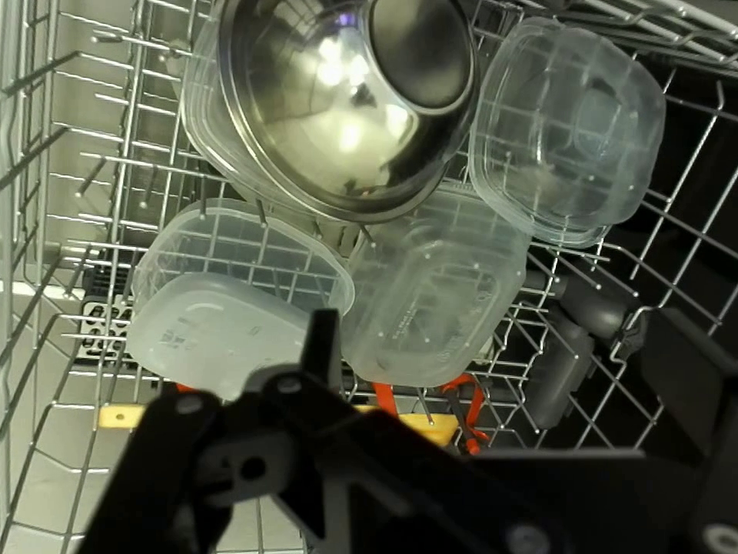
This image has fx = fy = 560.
### Depth check: which is nearer the camera, the surface at <578, 430> or the surface at <544, 135>?
[a] the surface at <544, 135>
[b] the surface at <578, 430>
a

### Assess if the surface at <708, 353> is at a larger distance from the camera than the surface at <580, 167>.
[a] No
[b] Yes
a

### Depth estimate for the surface at <304, 201>, please.
[a] 225 mm
[b] 134 mm
[c] 633 mm
[d] 378 mm
d

### How far into the scene is the surface at <661, 29>, counting from the camera?
[a] 354 mm
[b] 179 mm
a

### the depth at the surface at <512, 527>?
[a] 33 mm
[b] 70 mm
b

